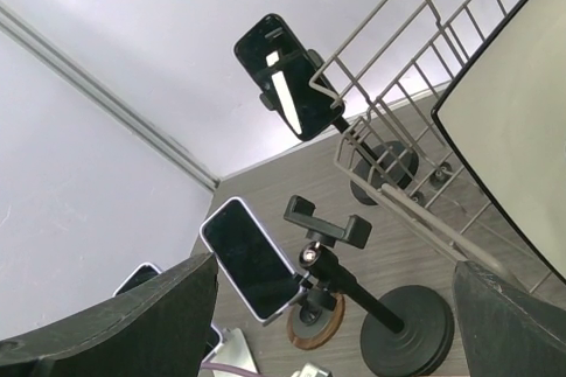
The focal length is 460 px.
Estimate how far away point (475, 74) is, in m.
0.291
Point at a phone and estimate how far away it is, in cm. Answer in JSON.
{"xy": [254, 265], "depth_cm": 55.5}
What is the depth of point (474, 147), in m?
0.309
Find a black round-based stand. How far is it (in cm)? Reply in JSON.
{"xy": [400, 357], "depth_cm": 47.5}
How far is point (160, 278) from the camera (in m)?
0.122
